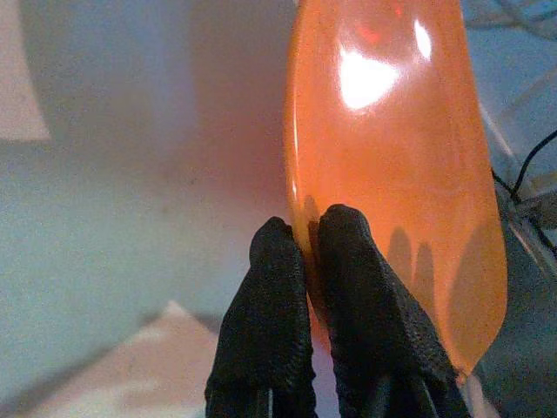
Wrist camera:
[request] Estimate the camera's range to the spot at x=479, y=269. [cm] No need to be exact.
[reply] 21 cm
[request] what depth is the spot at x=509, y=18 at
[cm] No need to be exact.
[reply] 39 cm
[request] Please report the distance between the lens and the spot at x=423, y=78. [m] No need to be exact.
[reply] 0.18 m
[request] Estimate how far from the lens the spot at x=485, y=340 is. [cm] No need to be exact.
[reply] 20 cm
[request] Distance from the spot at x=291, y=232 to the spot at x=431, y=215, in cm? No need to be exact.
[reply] 13 cm
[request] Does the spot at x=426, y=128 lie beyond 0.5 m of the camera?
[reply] no
